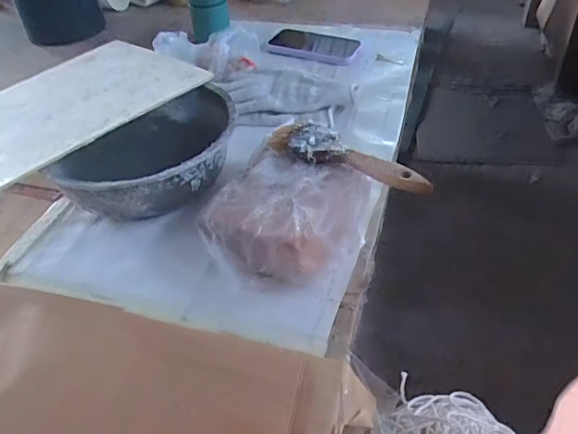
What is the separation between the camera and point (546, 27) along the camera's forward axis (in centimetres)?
208.4

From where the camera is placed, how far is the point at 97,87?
569 mm

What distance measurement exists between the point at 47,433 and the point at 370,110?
52.7 centimetres

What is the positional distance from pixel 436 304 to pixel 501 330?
0.663ft

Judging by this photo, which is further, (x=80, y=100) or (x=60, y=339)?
(x=80, y=100)

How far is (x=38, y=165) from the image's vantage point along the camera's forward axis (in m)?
0.452

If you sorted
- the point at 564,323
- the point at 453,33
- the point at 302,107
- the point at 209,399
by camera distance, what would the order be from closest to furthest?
1. the point at 209,399
2. the point at 302,107
3. the point at 564,323
4. the point at 453,33

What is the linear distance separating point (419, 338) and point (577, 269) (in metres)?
0.492

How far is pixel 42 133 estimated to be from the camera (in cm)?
50.3

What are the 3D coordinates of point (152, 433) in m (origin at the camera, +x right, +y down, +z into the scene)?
(-0.093, 0.147, 0.326)

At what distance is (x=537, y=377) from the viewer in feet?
4.532

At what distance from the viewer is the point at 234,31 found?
726 millimetres

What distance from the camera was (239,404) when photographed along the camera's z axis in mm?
343

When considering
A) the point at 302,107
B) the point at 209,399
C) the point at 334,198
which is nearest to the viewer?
the point at 209,399

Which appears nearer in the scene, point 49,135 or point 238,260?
point 238,260

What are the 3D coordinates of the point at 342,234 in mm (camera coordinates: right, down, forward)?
(48, 15, 431)

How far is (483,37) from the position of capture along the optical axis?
89.68 inches

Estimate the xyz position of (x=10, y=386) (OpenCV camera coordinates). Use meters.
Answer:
(-0.193, 0.117, 0.333)

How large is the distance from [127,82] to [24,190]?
173 mm

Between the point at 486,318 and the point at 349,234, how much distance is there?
1176 millimetres

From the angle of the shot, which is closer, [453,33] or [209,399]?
[209,399]

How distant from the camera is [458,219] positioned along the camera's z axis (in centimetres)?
144.4

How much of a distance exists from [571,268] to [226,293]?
4.231 feet
